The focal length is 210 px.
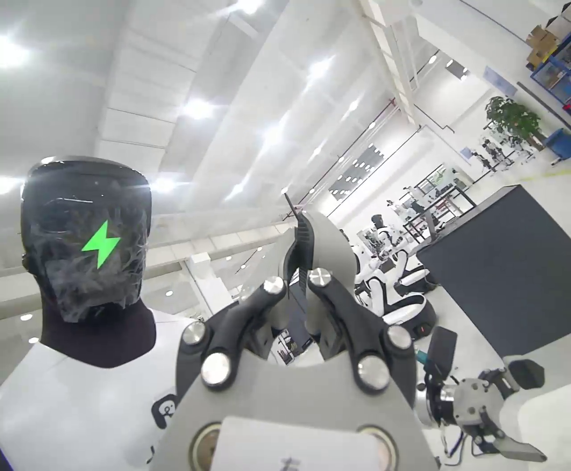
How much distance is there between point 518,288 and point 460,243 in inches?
15.32

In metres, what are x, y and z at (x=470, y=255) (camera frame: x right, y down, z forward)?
(1.133, 0.211, 1.290)

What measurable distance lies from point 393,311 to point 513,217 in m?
1.58

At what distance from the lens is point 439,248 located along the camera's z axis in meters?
1.39

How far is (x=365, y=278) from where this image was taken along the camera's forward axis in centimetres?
251.7

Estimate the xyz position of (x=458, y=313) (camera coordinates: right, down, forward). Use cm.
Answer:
(176.9, 95.7, 213.2)

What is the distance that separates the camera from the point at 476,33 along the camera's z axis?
13.344 feet

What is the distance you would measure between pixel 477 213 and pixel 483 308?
59.7 cm

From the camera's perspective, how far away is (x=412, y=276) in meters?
3.17

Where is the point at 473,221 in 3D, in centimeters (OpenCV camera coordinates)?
(113.3, -0.6, 126.7)

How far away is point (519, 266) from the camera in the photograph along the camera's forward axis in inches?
44.87

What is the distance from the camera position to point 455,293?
134.6cm

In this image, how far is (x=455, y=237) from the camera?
4.372 ft

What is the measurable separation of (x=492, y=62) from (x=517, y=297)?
549.1cm

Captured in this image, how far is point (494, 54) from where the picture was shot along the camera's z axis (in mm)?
3943

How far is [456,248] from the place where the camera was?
4.371 feet
